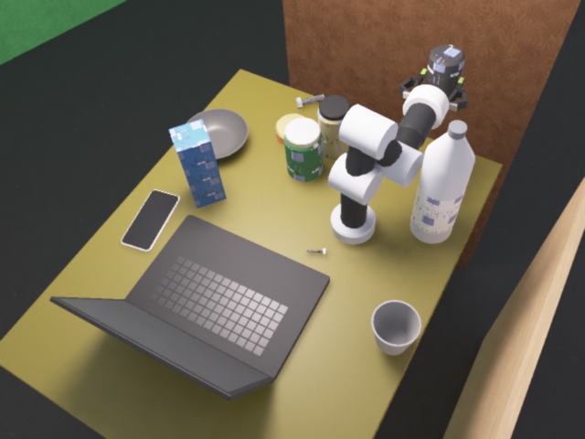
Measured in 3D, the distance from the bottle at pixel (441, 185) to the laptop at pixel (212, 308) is 19.8 inches.
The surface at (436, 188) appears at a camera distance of 39.9 inches.
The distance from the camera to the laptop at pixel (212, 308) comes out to 43.3 inches.
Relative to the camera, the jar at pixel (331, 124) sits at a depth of 47.4 inches.
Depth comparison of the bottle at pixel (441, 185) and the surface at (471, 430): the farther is the surface at (471, 430).
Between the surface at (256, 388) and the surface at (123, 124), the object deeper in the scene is the surface at (123, 124).
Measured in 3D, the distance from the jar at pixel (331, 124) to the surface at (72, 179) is 66.8 inches.
